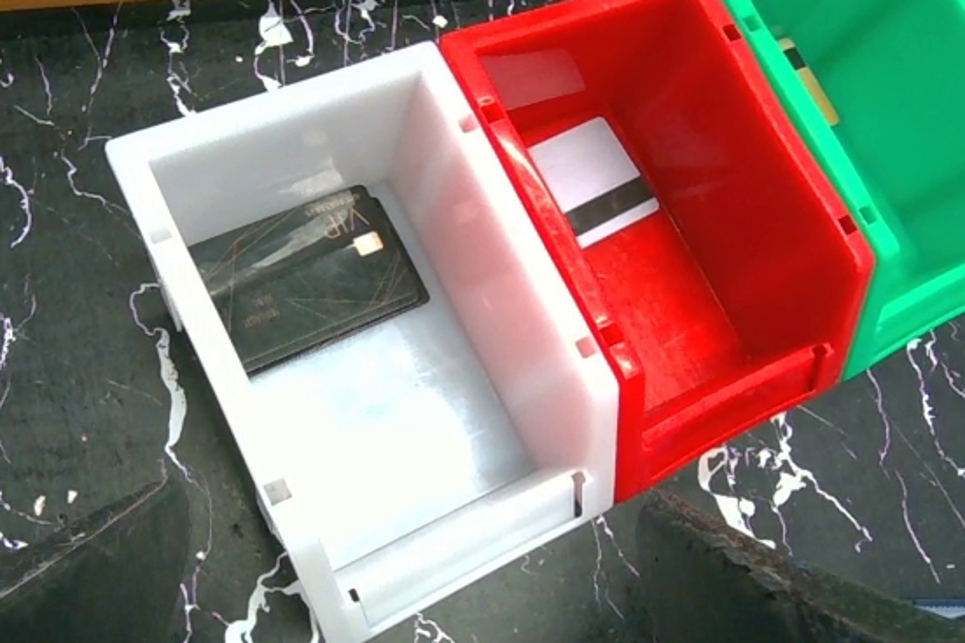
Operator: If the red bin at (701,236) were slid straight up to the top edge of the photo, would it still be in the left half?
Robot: no
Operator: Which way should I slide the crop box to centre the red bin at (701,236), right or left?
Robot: right
